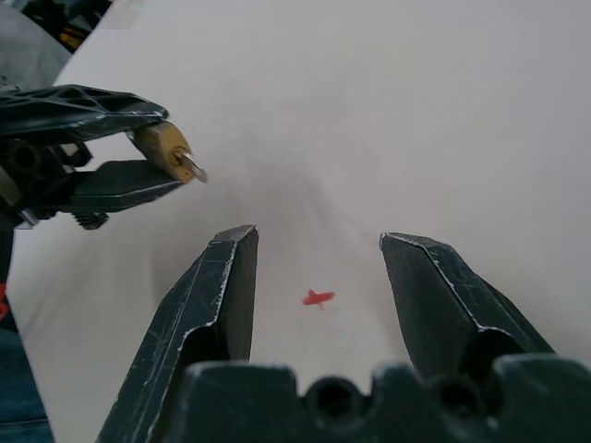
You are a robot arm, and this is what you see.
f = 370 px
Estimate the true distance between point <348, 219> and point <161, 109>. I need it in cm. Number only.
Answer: 9.8
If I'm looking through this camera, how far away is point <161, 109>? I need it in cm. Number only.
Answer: 14.5
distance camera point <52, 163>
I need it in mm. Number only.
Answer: 163
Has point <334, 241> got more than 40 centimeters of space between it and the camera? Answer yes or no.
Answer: no
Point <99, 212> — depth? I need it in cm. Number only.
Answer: 16.8
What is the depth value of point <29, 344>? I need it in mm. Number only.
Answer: 289
